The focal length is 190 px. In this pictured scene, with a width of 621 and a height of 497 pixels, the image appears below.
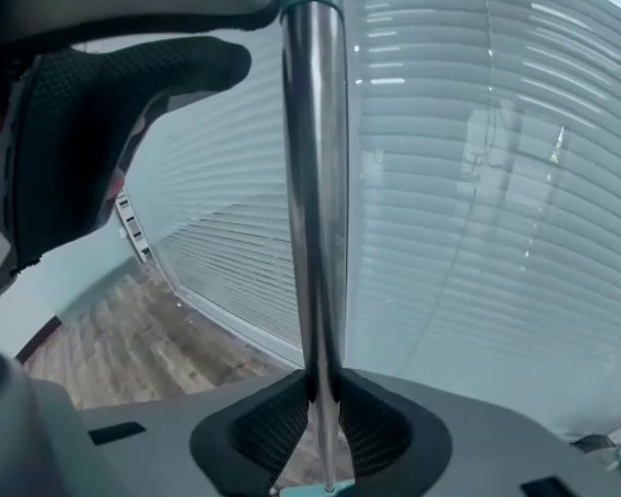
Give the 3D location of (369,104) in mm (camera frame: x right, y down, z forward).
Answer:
(64, -168, 194)

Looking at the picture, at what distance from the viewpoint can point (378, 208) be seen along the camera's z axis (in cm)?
24.9

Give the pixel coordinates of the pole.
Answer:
[312,208]

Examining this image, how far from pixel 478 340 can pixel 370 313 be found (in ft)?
0.688

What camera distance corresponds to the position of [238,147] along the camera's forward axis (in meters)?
0.323

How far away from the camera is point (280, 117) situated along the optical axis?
0.258 m

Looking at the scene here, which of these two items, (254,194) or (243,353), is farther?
(243,353)

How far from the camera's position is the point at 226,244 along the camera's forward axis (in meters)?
0.511

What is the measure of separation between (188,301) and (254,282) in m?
0.756

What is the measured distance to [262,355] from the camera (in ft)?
2.338

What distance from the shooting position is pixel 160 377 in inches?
24.30

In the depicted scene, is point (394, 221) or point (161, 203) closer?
point (394, 221)

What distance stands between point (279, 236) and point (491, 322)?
0.414 m

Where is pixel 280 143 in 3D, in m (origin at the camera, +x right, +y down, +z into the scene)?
(-0.046, -0.159, 0.280)

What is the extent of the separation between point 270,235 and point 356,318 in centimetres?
25.1

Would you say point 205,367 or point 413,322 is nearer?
point 413,322

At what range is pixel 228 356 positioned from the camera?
2.338ft

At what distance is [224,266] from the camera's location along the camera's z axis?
1.935 ft
